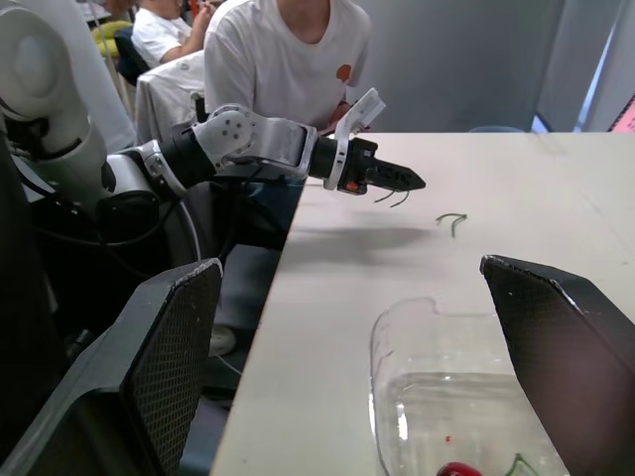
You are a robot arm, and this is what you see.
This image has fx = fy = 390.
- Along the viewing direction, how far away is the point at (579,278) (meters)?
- Close to 0.074 m.
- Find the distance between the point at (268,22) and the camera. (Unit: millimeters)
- 885 mm.
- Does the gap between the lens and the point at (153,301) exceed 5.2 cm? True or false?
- true
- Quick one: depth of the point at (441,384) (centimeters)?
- 31.7 cm from the camera.
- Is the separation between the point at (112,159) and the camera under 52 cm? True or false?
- true
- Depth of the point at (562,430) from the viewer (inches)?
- Estimated at 2.8 in.
